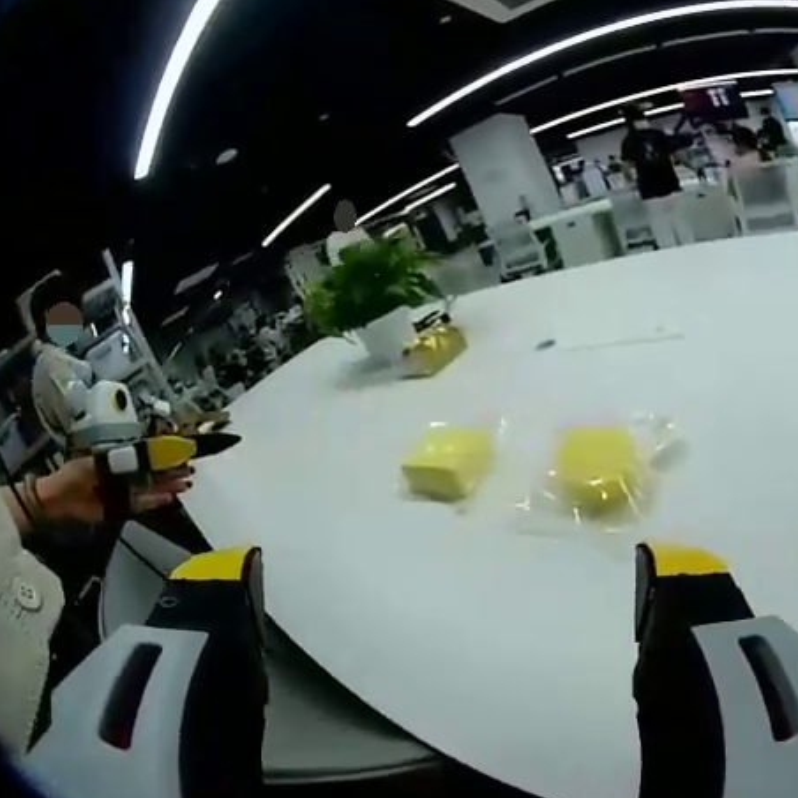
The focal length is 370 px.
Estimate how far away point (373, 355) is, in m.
1.004
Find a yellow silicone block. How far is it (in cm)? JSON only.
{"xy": [447, 465], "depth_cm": 39.7}
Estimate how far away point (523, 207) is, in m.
5.121
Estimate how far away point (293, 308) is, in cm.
554.7
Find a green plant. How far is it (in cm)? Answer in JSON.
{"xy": [380, 278], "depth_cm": 88.7}
